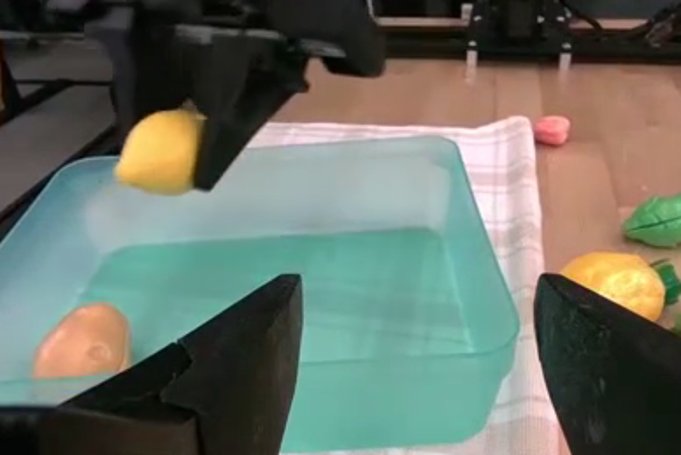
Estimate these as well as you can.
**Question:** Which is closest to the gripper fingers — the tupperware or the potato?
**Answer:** potato

